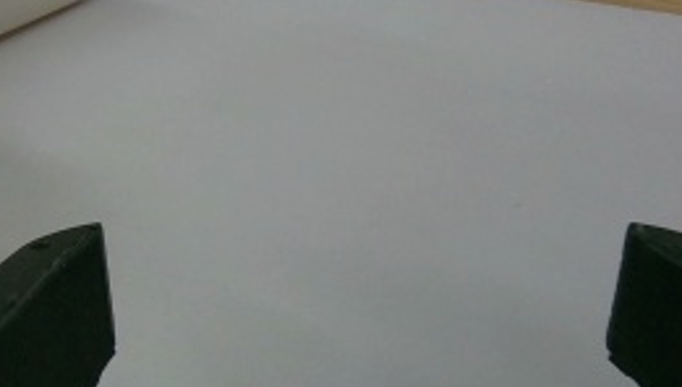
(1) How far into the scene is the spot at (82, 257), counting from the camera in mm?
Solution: 84
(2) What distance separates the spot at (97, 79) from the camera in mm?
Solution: 309
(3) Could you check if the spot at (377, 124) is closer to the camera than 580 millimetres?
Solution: yes
